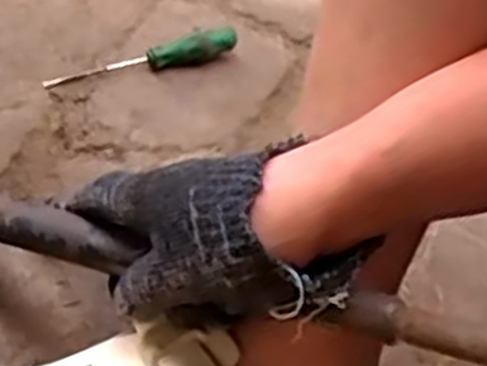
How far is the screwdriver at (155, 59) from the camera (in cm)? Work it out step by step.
Opposite edges: (47, 90), (233, 28)
Real size across the line of sight: about 14.4 cm
Apparent size = sqrt((233 - 47)^2 + (90 - 28)^2) = 196 px
Focal length: about 880 px
Depth = focal length * real size / apparent size = 880 * 14.4 / 196 = 64.7 cm
